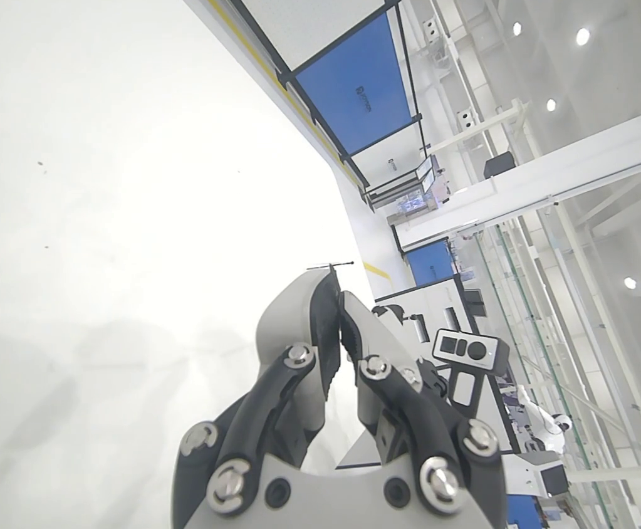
**Question:** Is the spot at (559, 302) more than 11 m from where the picture was taken?
**Answer:** Nope

**Question:** Please determine how far apart the spot at (604, 387) and the spot at (495, 148) are.
**Answer:** 4.18 m

**Question:** The spot at (277, 14) is it farther from camera than the spot at (547, 360)?
**Answer:** Nope

**Question:** Give the depth of the spot at (527, 316) relative to the camera.
**Answer:** 4.45 m

**Question:** Farther one, the spot at (495, 148) or the spot at (151, 311)?
**Answer:** The spot at (495, 148)

**Question:** Tell me the distance from the viewpoint to the spot at (604, 387).
**Answer:** 3.84 m

